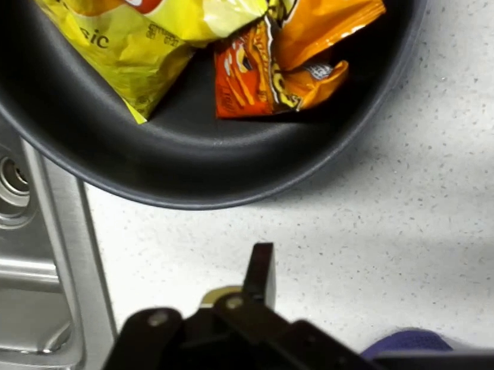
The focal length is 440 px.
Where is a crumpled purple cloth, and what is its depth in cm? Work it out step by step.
Location: (408, 340)
Opposite edges: (369, 345), (443, 338)
Size in pixels = √((443 − 369)² + (345 − 338)²) = 74 px
Real size ≈ 5.9 cm
Distance = focal length × real size / size in pixels = 440 × 5.9 / 74 = 35.1 cm
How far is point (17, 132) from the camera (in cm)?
26.5
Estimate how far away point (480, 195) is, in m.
0.30
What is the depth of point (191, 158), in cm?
30.3
